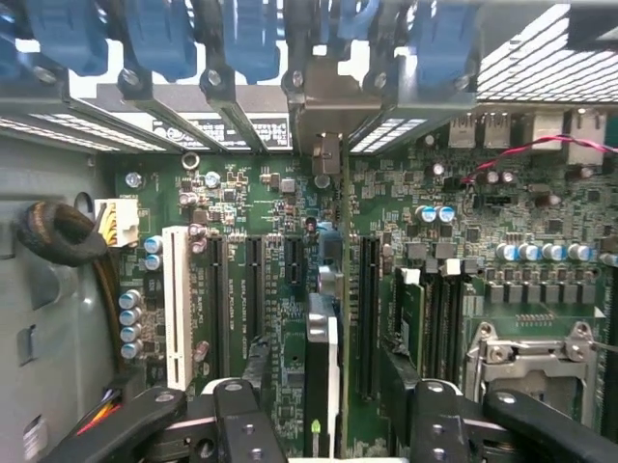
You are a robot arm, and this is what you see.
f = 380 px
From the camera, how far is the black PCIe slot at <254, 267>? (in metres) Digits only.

0.204

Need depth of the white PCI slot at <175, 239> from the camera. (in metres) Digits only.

0.192

